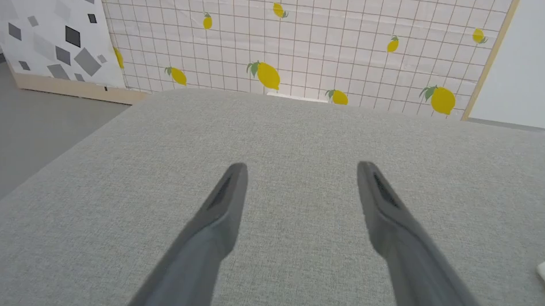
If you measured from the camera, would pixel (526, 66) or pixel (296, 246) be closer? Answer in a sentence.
Of pixel (526, 66) and pixel (296, 246), the lower depth value goes to pixel (296, 246).
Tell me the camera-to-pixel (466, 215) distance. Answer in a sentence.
Measured from the camera, pixel (466, 215) is 25.4 cm away.
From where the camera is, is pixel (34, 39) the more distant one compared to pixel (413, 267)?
Yes
